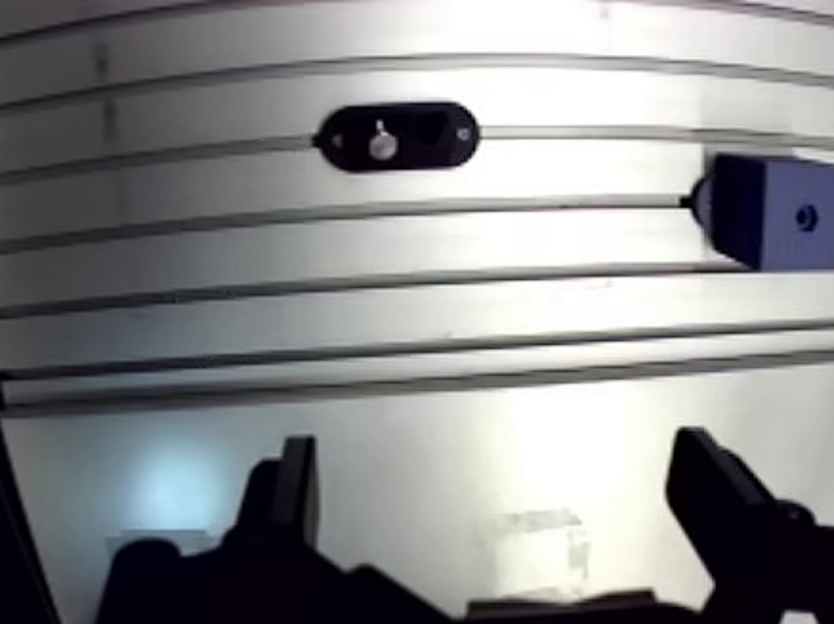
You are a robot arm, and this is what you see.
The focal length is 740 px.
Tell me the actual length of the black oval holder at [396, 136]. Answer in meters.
0.110 meters.
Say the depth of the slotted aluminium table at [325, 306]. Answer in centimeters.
50.9 centimeters.
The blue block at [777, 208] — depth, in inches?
16.6 inches.
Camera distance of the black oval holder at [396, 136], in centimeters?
45.9 centimeters.
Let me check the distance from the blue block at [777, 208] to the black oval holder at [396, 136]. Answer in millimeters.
259 millimeters.
